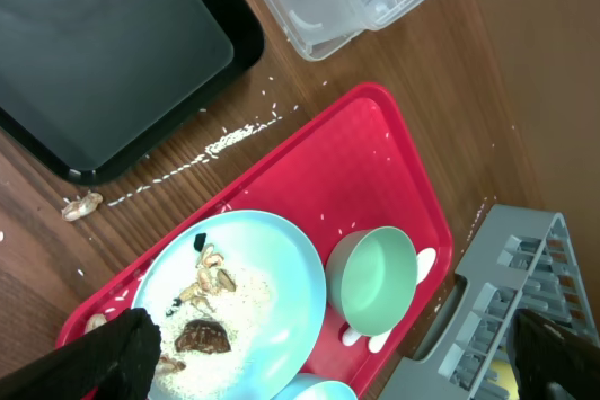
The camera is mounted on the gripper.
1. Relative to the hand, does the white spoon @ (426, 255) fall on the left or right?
Right
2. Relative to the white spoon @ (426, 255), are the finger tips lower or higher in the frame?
Lower
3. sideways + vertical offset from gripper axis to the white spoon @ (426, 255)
12.8 cm right, 21.7 cm down
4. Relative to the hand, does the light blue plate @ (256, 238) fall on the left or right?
Left
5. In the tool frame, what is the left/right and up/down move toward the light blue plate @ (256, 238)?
7.0 cm left, 11.0 cm down
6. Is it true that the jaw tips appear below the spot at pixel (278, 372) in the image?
No
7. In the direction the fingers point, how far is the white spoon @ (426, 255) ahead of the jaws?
34.3 cm
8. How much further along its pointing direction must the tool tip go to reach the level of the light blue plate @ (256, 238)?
21.6 cm
